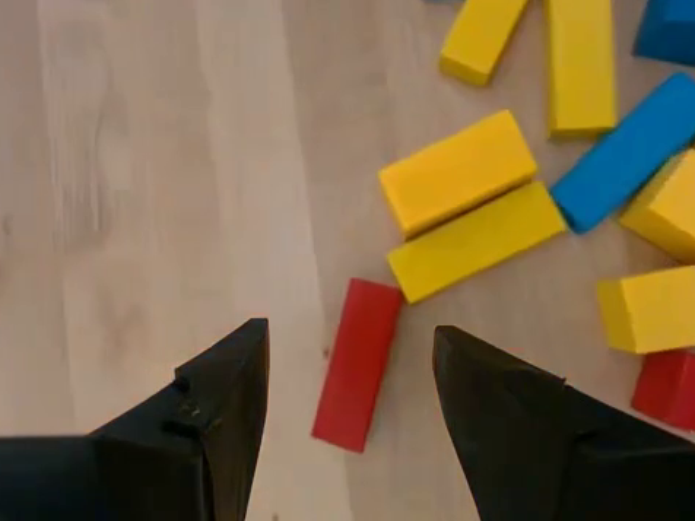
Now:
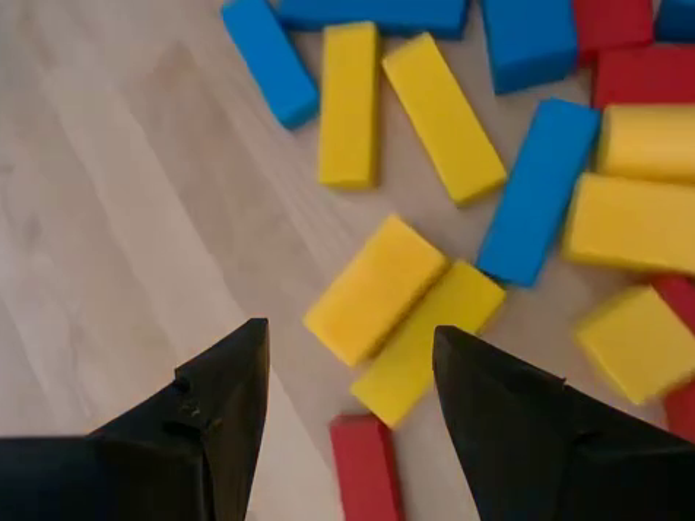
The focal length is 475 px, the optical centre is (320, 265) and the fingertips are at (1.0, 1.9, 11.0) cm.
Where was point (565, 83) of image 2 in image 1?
out of view
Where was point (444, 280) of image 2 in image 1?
[515, 194]
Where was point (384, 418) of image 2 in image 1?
[406, 291]
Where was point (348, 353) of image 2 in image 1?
[405, 216]
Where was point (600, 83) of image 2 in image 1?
out of view
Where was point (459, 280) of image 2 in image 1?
[528, 199]
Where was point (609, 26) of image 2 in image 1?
out of view
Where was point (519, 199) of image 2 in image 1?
[611, 152]
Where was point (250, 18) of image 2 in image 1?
out of view
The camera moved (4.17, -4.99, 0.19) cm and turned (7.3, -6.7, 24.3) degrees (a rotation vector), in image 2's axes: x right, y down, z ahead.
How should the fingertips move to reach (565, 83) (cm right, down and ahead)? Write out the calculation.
Same point in image 1: out of view, so can't triangulate
Depth ~ 20.3 cm
Right of the camera ~ 10.6 cm
Down from the camera ~ -7.9 cm
Offset = (right, down, depth) - fingertips = (10.6, -7.9, 20.3) - (1.0, 1.9, 11.0) = (9.6, -9.8, 9.3) cm
Would the fingertips close on that exact spot? no
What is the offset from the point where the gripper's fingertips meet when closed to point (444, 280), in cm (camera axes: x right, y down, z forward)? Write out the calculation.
Same point in image 1: (515, 194)
Lens distortion: small
Without the rotation = (515, 194) rotated by (-7.3, 6.7, -24.3) degrees = (540, 164)
Disparity in y = 164 - 280 = -116 px
Pixels from centre = 164 - 265 = -101 px
Depth = (focal length * move down - pixels from centre * move ahead) / disparity = (475 * (-4.99) - (-101) * 0.19) / (-116) = (-2370.25 - (-19.19)) / (-116) = -2351.06 / (-116) = 20.3 cm
Right of the camera = (x - centre x) * depth / focal length = (444 - 320) * 20.3 / 475 = 5.3 cm
Down from the camera = (y - centre y) * depth / focal length = (280 - 265) * 20.3 / 475 = 0.6 cm
Offset = (right, down, depth) - fingertips = (5.3, 0.6, 20.3) - (1.0, 1.9, 11.0) = (4.3, -1.3, 9.3) cm
Would the fingertips close on that exact spot? no
